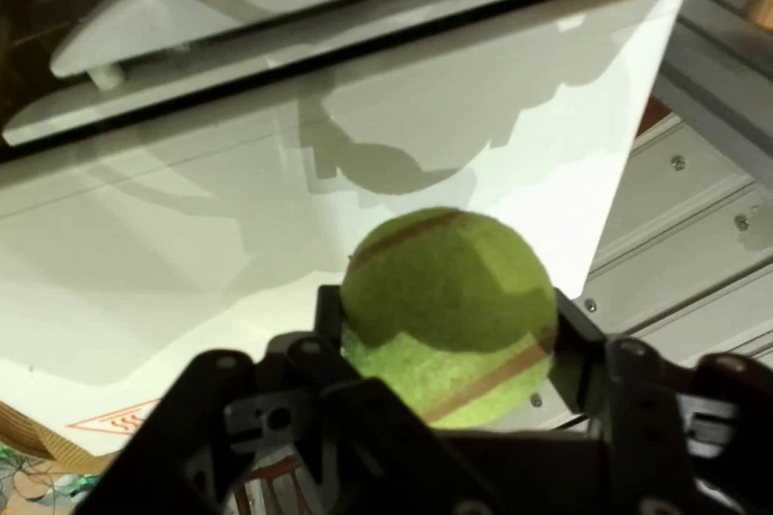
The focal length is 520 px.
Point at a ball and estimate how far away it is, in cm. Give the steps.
Pixel: (447, 292)
Endpoints: (360, 244), (543, 380)
Apparent size = sqrt((543 - 360)^2 + (380 - 244)^2) = 228 px
Actual size: about 6.0 cm
Depth = focal length * actual size / apparent size = 520 * 6.0 / 228 = 13.7 cm
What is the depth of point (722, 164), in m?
1.444
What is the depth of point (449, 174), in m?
0.233
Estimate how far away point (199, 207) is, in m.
0.209
